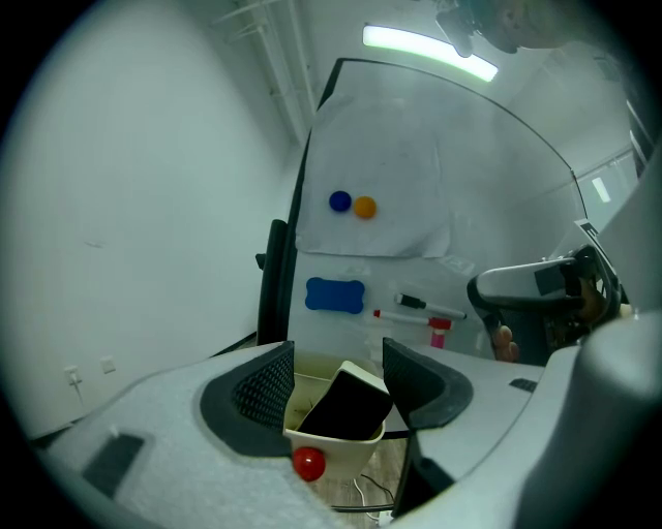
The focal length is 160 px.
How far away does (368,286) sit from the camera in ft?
0.632

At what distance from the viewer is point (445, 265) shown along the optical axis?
0.189 meters

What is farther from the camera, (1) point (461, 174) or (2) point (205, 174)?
(2) point (205, 174)

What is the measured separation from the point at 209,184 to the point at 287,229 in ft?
4.755

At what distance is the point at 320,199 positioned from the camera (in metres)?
0.200

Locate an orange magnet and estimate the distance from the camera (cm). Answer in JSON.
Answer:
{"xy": [363, 207], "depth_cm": 19.3}

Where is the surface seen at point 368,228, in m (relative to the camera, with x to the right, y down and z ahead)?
(0.044, -0.047, 0.194)

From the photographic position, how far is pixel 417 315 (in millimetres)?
186

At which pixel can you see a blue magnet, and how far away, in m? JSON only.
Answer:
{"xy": [341, 203], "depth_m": 0.194}

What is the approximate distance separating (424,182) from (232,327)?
178.2 centimetres

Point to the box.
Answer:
(337,449)

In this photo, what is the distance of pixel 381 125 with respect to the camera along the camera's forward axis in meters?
0.198

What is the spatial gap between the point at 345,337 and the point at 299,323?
0.063m

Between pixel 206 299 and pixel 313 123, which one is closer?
pixel 313 123

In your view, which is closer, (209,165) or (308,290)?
(308,290)

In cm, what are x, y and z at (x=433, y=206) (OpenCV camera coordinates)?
(13.8, -8.3, 18.8)

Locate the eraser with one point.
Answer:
(345, 404)

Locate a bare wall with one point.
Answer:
(136, 207)

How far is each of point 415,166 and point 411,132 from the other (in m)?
0.069

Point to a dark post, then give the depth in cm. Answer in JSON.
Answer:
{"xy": [274, 278], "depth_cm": 19.1}

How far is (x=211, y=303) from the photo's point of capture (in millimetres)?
1131

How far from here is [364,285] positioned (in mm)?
193

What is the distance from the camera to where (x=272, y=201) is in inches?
74.59
